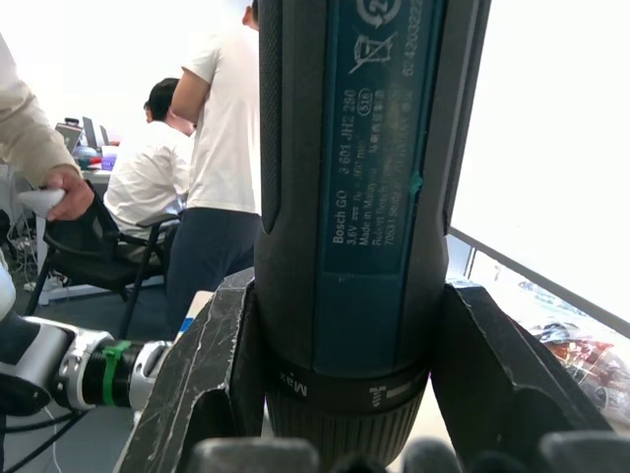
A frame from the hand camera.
Input: What's the depth to the screwdriver barrel @ (353, 198)?
A: 6 cm B: 10 cm
Output: A: 6 cm
Input: Less than 15 cm from the camera: is that where the spot at (428, 194) is?
A: Yes B: No
Output: A: Yes
Input: From this vantage point, how far off is the spot at (426, 184)?
A: 6 cm B: 13 cm
Output: A: 6 cm
